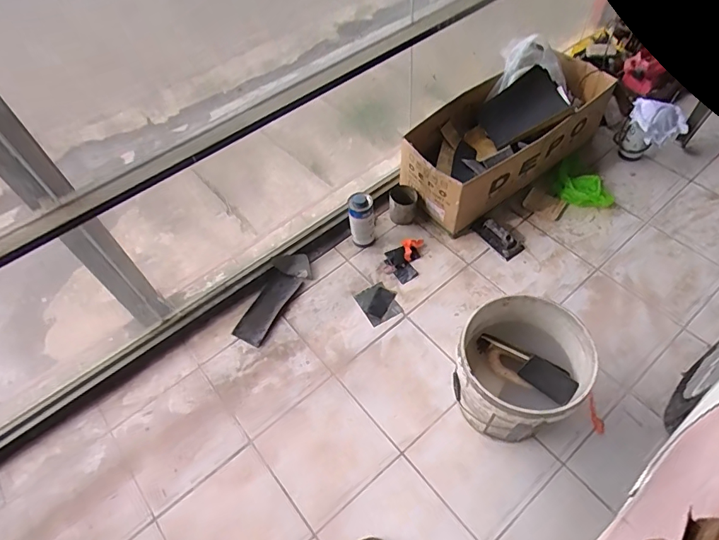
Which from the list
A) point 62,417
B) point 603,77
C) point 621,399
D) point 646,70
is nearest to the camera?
point 621,399

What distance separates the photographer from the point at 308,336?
5.048 ft

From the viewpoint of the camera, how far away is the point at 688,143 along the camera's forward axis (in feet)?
6.323

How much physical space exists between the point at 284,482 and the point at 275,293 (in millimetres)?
620

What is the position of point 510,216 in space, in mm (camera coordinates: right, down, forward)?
(570, -203, 1735)

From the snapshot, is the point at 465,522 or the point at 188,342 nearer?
the point at 465,522

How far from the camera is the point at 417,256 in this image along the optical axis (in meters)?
1.669

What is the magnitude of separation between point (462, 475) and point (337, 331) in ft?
1.879

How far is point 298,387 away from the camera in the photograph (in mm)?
1437

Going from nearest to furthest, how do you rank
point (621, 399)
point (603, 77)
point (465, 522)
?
point (465, 522) → point (621, 399) → point (603, 77)

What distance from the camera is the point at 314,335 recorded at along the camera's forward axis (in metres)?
1.528

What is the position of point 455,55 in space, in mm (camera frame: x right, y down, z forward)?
(349, -783, 1682)

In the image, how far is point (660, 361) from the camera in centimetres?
138.0

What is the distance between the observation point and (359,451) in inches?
51.73

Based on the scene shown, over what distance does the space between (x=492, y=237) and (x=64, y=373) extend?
1.548m

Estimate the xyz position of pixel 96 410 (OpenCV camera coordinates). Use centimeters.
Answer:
(-84.7, 45.4, 148.0)

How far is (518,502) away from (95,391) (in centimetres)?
132.2

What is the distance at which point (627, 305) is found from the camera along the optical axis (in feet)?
4.862

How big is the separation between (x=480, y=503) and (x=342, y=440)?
1.338 feet

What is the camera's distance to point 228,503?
1.312 meters

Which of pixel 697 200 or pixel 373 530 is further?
pixel 697 200

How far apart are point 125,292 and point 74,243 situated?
1.083 ft
